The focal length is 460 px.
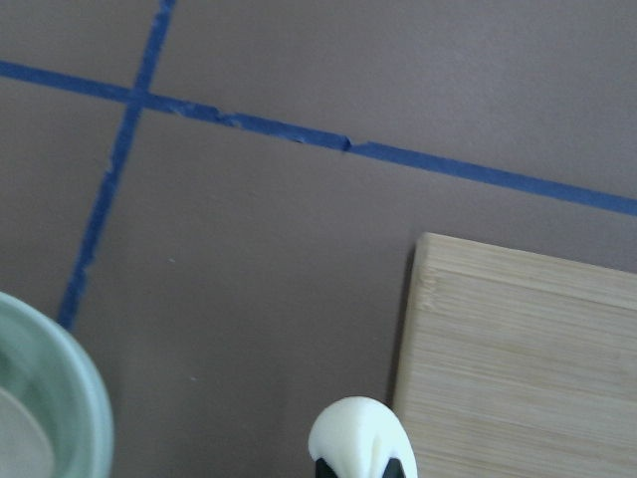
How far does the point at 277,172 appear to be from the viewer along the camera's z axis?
0.877 feet

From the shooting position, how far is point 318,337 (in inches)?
9.78

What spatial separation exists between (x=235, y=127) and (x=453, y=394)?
7.46 inches

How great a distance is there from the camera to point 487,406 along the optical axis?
22.9 centimetres

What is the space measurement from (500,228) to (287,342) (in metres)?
0.136

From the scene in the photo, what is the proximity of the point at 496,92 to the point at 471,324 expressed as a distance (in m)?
0.144

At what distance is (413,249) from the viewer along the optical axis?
25.9cm

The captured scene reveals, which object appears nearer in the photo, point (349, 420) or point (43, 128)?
point (349, 420)

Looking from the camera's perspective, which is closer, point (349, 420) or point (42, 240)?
point (349, 420)

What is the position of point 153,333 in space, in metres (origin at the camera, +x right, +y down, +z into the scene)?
(-0.089, 0.051, 0.247)

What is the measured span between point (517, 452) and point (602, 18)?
271 mm

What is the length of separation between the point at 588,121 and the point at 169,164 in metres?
0.253

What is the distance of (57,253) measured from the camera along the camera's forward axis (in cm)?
25.5

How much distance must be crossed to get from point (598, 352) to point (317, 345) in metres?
0.145

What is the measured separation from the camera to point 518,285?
243mm

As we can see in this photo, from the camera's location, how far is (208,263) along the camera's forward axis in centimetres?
25.6

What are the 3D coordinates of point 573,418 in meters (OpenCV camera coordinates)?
(0.127, 0.090, 0.229)

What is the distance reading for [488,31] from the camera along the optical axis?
29.1 centimetres

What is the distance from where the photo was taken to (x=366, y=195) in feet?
0.872

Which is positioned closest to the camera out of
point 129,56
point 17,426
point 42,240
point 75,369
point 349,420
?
point 349,420

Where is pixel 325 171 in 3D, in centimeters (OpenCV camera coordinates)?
(0.4, -3.8, 26.8)

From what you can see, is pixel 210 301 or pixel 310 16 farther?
pixel 310 16

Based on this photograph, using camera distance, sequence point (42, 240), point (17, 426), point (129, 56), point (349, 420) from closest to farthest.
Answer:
point (349, 420)
point (17, 426)
point (42, 240)
point (129, 56)
